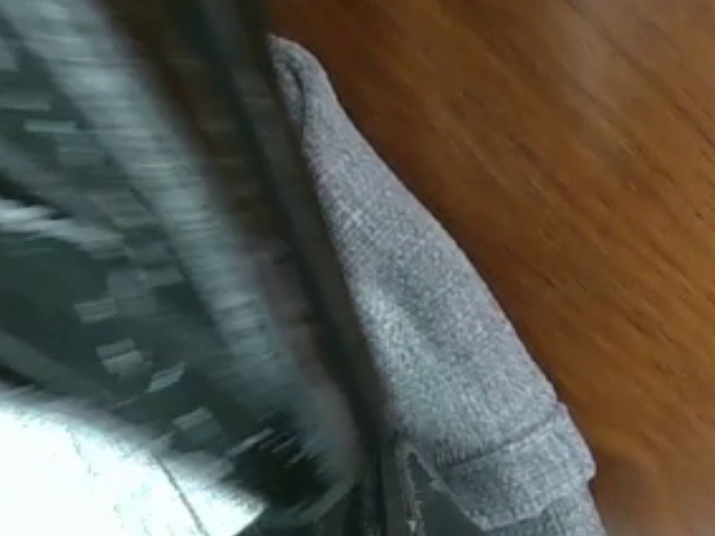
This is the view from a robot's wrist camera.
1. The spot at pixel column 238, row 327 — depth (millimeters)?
85 millimeters.
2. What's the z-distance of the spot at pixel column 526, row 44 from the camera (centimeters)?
13.4 centimeters.
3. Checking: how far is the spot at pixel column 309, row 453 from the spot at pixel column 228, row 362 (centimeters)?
1.4 centimeters.
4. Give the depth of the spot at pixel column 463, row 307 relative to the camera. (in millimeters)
139 millimeters.
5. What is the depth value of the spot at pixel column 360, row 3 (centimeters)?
14.0 centimeters.
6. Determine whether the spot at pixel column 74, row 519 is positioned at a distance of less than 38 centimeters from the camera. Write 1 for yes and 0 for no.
1
